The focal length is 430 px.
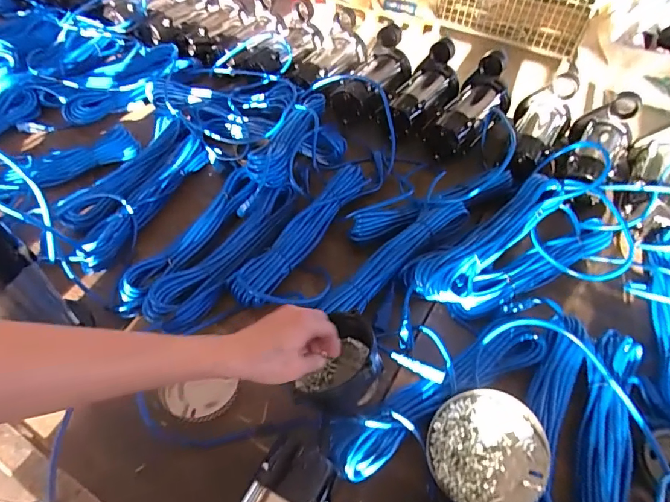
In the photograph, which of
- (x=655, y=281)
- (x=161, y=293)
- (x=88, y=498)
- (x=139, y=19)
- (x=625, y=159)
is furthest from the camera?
(x=139, y=19)

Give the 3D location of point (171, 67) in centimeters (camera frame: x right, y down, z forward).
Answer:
(-42.2, -47.3, 111.5)

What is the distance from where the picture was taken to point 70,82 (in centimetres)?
101.5

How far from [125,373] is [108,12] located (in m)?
1.266

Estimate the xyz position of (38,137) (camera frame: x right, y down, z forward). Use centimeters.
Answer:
(-66.9, -25.7, 97.9)

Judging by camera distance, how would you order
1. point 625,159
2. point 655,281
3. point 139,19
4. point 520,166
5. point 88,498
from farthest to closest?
point 139,19 → point 625,159 → point 520,166 → point 655,281 → point 88,498

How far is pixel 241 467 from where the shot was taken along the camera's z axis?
546 millimetres

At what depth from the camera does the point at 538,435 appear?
51.9 cm

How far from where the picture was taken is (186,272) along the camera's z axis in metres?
0.682

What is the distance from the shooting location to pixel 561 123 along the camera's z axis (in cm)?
98.1

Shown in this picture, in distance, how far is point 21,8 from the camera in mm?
1327

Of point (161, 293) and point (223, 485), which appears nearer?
point (223, 485)

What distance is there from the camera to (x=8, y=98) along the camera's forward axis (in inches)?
39.54

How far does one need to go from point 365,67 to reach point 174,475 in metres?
0.964

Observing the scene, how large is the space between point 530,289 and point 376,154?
0.401 m

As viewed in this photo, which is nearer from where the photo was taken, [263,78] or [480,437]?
[480,437]

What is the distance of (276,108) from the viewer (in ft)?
3.350

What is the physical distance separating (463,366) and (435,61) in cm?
75.1

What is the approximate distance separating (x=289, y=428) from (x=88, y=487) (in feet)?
0.821

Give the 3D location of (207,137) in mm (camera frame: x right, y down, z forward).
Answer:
(-272, -241, 922)

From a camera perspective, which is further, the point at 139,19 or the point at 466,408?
the point at 139,19

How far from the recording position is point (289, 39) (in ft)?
3.813

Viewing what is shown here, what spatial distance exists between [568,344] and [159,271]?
2.069 feet
